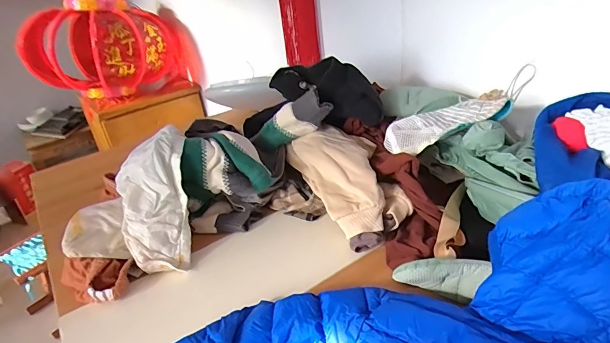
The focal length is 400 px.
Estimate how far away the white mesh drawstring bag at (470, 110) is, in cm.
66.1
